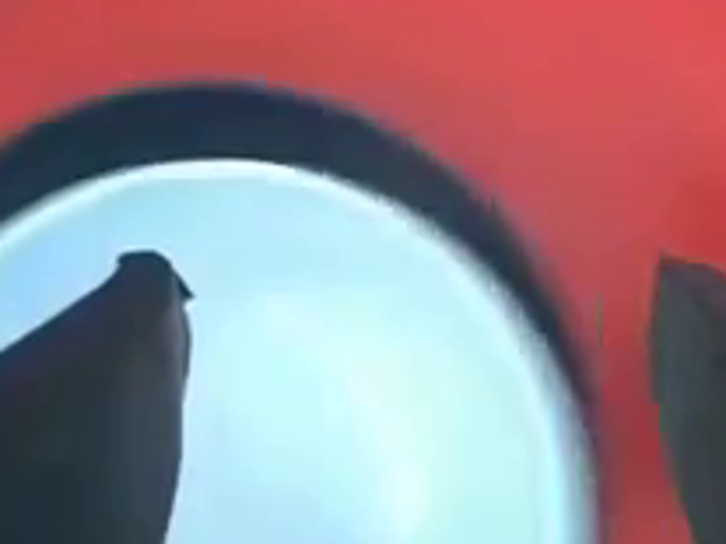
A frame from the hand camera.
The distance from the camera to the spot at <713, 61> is 32.0 centimeters.
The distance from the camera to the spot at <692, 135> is 32.1 centimeters.
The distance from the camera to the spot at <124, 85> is 31.3 centimeters.
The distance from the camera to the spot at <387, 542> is 29.0 centimeters.
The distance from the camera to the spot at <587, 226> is 32.1 centimeters.
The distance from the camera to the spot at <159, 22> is 31.3 centimeters.
